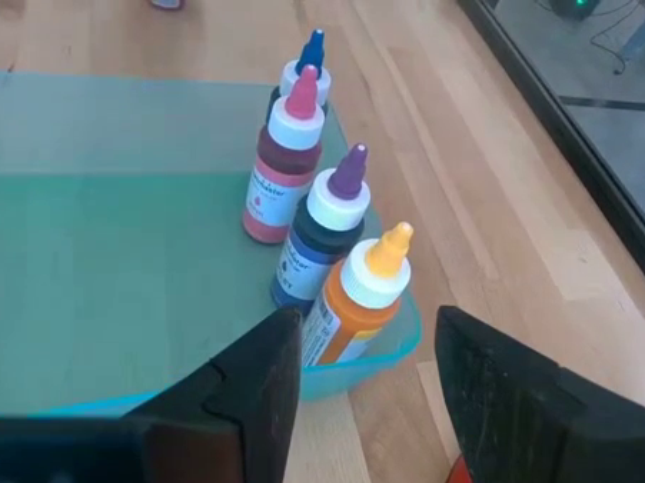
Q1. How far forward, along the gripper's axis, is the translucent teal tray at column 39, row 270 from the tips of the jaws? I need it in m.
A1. 0.138m

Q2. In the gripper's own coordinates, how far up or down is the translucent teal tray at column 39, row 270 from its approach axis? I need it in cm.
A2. down: 4.1cm

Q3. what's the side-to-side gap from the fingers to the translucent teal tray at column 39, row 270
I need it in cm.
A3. left: 16.6cm

